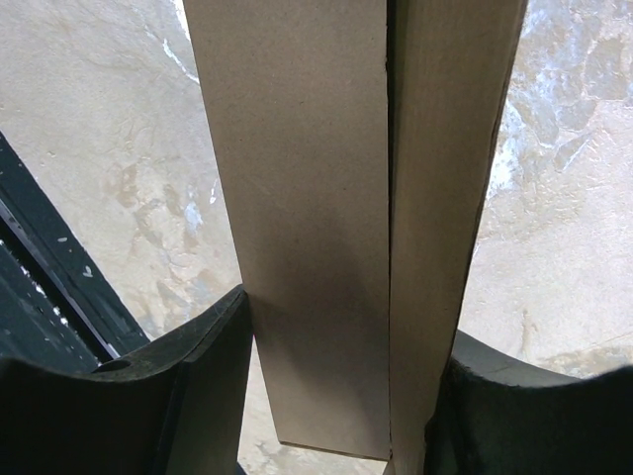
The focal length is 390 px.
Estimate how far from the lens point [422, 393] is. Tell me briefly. Point [422, 393] is at a depth of 9.3cm.
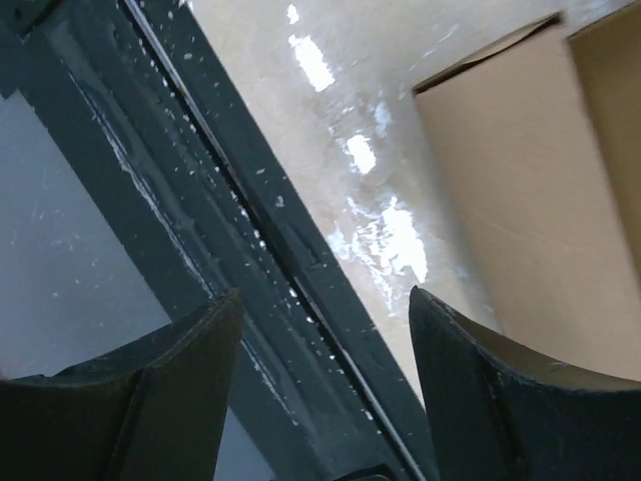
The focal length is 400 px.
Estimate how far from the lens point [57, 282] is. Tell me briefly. Point [57, 282] is at a depth of 34.4cm.
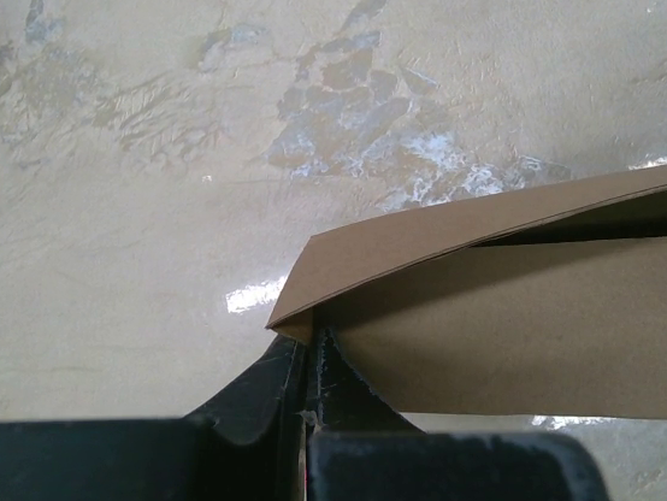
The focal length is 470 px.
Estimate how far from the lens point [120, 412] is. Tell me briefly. Point [120, 412] is at a depth of 27.5cm.
